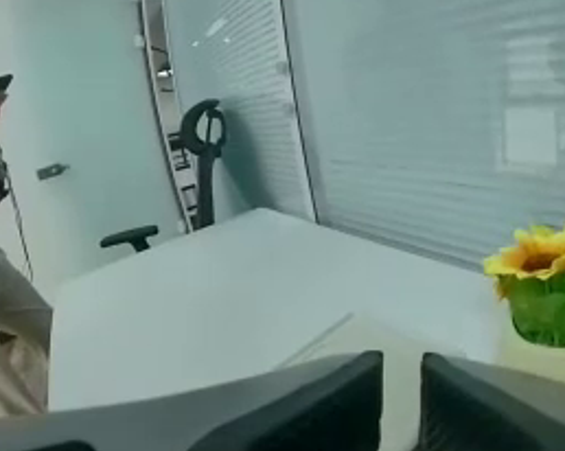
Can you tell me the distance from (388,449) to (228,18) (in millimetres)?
1045

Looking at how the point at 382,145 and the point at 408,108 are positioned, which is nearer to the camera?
the point at 408,108

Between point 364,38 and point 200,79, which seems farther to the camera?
point 200,79

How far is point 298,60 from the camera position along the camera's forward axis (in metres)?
0.680

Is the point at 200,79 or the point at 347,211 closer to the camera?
the point at 347,211

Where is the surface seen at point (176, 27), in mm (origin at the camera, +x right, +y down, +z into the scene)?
(-494, -813, 1321)

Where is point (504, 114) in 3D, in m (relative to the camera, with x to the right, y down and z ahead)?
(0.277, -0.144, 0.342)

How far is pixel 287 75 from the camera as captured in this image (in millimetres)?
711

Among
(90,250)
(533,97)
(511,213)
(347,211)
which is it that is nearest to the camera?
(533,97)

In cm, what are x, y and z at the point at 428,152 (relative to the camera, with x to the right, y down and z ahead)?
(22.2, -11.5, 47.2)

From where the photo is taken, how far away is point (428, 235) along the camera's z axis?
53.0cm

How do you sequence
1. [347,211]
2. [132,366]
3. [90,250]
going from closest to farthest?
[132,366], [347,211], [90,250]

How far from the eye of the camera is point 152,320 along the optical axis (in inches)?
22.00

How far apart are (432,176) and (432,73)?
16.3cm

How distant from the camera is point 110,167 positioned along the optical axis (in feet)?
7.548

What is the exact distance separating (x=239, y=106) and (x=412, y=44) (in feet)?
2.122

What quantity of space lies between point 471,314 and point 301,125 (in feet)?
1.810

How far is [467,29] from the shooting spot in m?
0.344

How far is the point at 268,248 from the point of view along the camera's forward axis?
0.713 metres

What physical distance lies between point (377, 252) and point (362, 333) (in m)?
0.298

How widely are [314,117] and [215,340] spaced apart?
1.571 ft

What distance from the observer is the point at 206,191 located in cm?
99.4

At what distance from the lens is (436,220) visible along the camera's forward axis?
503 mm
